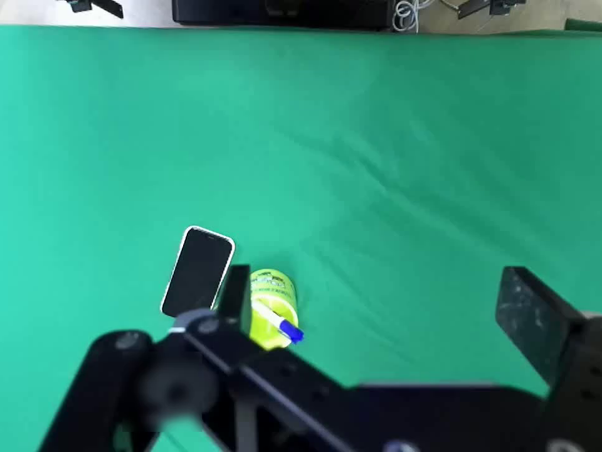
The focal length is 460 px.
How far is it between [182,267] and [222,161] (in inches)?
6.61

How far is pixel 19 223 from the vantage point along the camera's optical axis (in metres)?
0.66

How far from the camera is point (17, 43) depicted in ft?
1.93

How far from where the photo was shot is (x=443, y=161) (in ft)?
2.14

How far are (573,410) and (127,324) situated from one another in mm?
714

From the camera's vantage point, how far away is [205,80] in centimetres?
61.3

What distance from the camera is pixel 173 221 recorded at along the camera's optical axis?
66.4 cm

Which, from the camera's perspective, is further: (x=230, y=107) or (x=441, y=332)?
(x=441, y=332)

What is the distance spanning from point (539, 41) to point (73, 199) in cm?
67.0

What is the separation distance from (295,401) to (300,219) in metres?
0.59

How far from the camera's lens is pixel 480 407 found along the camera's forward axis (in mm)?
90

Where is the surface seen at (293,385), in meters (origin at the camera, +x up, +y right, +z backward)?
(-0.030, -0.001, -0.087)

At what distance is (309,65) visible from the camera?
612mm

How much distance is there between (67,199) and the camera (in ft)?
2.13

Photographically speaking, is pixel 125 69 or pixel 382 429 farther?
pixel 125 69

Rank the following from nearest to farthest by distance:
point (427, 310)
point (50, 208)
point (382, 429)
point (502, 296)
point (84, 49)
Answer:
point (382, 429)
point (502, 296)
point (84, 49)
point (50, 208)
point (427, 310)

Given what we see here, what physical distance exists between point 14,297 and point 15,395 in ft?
0.58

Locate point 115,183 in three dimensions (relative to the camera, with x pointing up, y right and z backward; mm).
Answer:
(60, -262, -646)

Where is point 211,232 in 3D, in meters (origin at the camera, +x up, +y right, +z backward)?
(-0.010, -0.130, -0.667)

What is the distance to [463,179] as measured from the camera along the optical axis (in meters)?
0.66

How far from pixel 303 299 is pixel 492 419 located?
2.041 feet

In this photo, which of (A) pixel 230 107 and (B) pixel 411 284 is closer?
(A) pixel 230 107

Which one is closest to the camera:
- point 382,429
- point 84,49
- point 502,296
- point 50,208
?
point 382,429
